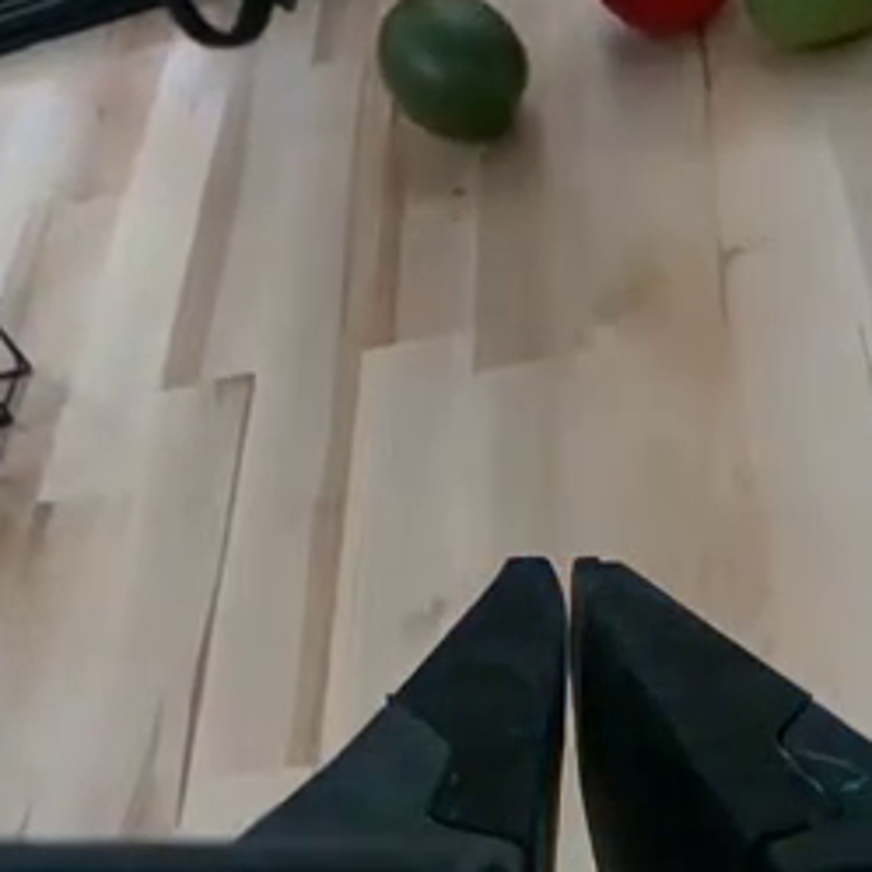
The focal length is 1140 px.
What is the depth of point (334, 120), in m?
0.511
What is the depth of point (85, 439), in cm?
44.2
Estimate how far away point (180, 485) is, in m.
0.412
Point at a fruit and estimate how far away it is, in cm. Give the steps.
Position in the image: (446, 47)
Edges: (380, 40), (522, 87)
Size in pixels = sqrt((522 - 380)**2 + (87 - 40)**2) = 150 px
True size ~ 5.9 cm
Depth = focal length * true size / size in pixels = 1140 * 5.9 / 150 = 44.8 cm
